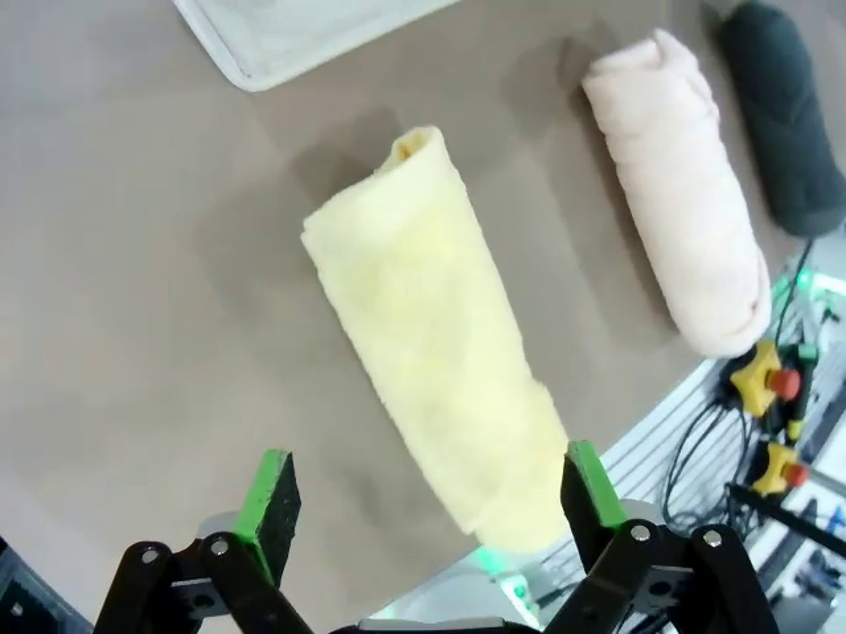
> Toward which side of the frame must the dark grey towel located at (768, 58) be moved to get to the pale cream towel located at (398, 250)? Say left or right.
Left.
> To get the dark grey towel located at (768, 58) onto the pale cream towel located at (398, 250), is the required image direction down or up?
Down.
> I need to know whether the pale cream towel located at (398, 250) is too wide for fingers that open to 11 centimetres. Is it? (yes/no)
No.
